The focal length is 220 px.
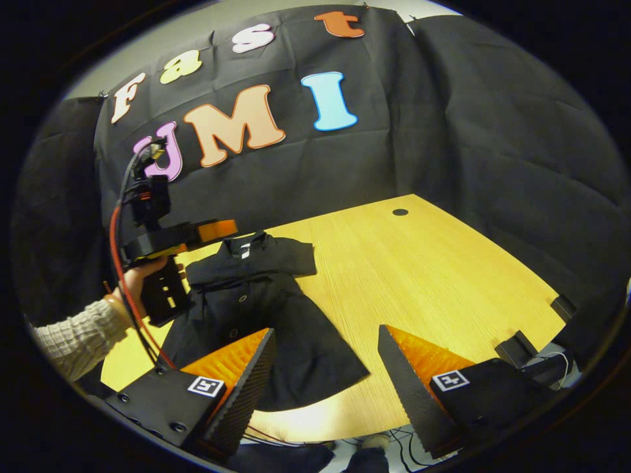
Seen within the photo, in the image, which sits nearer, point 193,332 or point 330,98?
point 193,332

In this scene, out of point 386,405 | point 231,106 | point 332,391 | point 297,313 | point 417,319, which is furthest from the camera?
point 231,106

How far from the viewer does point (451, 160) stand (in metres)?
0.72

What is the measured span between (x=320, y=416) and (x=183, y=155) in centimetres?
93.0

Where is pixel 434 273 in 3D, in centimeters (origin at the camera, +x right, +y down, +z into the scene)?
(24.4, 8.0, 38.9)

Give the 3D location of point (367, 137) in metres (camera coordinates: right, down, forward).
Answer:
(0.179, -0.405, 0.685)

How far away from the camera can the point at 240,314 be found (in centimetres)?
38.3

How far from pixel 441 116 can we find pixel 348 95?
381 mm

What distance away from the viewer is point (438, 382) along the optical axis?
0.185 ft

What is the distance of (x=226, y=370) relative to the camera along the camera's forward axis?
8.0cm

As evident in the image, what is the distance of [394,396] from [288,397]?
0.15 meters

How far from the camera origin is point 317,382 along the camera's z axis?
23.6 centimetres

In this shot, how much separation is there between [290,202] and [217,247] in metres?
0.32

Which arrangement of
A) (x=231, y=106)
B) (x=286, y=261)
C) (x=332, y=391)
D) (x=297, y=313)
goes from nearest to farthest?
(x=332, y=391)
(x=297, y=313)
(x=286, y=261)
(x=231, y=106)

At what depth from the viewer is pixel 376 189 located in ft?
2.54

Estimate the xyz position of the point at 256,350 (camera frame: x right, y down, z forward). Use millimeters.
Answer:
(-35, 73, 105)

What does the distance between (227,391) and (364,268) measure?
424 millimetres

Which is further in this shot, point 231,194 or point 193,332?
point 231,194

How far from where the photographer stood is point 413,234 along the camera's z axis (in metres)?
0.54

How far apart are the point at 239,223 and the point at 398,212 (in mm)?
582

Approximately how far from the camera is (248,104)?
0.61m

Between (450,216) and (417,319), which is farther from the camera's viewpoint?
(450,216)

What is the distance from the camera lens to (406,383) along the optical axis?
7.8 centimetres
